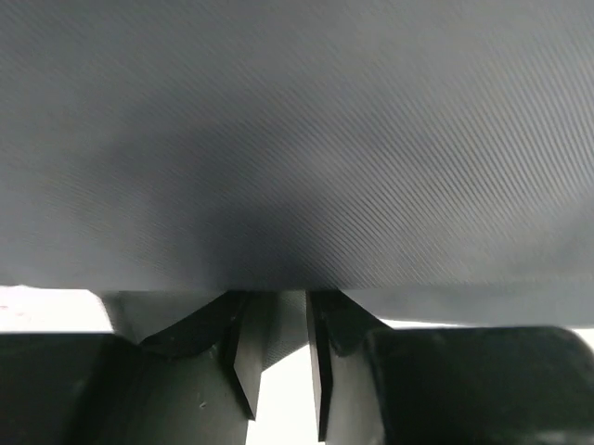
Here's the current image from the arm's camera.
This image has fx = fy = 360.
(1) Find the grey cloth and give the pixel. It may not be in the frame, in which case answer 'n/a'.
Solution: (297,139)
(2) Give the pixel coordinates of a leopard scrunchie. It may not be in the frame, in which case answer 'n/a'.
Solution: n/a
